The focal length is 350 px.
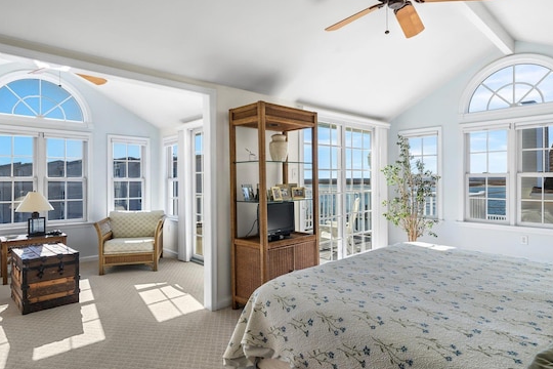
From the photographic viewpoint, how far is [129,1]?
8.22 feet

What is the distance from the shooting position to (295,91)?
425cm

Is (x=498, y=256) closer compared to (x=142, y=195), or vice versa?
(x=498, y=256)

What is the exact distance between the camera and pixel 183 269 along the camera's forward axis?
5380 mm

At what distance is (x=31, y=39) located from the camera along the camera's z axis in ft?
8.58

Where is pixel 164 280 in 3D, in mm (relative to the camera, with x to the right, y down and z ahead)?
(-1520, 1297, 4766)

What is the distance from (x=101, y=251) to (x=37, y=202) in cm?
106

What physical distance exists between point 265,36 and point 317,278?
2241 millimetres

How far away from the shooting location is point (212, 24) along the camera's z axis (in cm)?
292

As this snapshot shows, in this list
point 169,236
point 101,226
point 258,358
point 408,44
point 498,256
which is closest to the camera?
point 258,358

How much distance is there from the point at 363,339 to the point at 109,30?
110 inches

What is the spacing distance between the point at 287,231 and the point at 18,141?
14.5ft

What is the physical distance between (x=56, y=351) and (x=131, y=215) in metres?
3.05

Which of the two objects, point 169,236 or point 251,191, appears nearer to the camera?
point 251,191

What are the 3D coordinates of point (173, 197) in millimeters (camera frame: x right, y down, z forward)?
(-1902, 232, 6456)

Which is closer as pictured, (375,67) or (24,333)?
(24,333)

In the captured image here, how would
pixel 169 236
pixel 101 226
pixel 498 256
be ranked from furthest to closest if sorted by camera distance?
pixel 169 236
pixel 101 226
pixel 498 256

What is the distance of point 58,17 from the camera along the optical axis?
98.0 inches

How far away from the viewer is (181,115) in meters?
5.57

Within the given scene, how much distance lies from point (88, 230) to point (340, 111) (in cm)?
449

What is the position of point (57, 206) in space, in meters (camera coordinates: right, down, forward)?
(-3.50, 0.35, 5.63)

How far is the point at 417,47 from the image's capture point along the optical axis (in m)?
4.21

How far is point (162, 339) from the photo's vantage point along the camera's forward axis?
9.82ft
